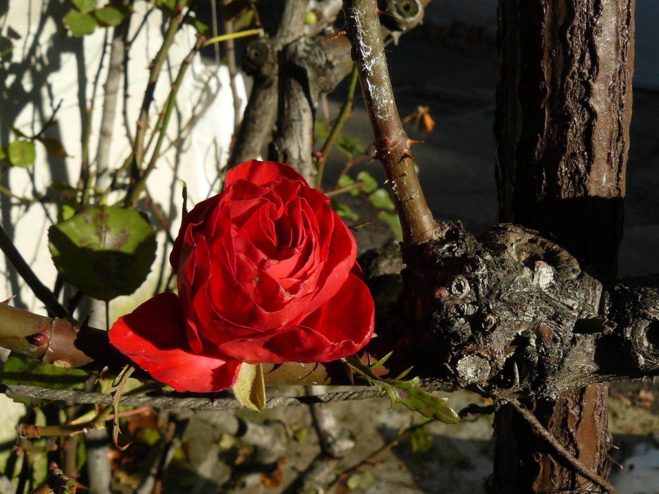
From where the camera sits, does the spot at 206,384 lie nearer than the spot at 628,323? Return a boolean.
True
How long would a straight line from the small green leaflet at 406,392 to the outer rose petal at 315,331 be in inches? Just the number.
1.8
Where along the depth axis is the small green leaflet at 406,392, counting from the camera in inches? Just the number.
10.0
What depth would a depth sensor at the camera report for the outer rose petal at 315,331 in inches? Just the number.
9.0
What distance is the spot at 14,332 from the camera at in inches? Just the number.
9.2
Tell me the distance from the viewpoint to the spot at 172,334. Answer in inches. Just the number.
9.2
